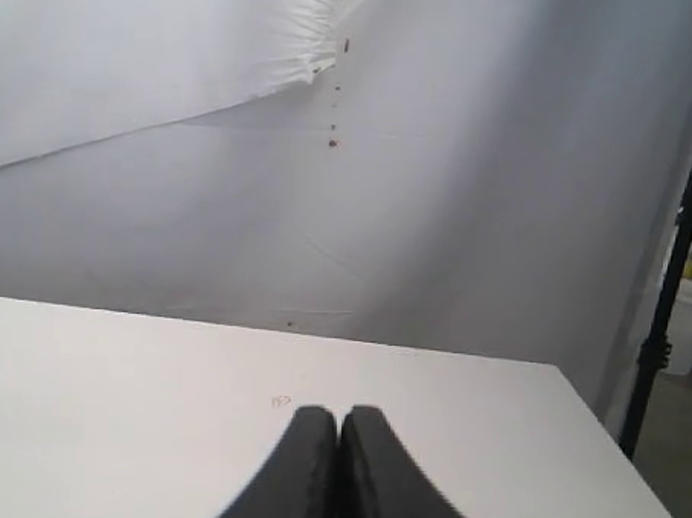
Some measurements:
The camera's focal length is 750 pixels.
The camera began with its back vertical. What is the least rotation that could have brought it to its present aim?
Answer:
Approx. 17°
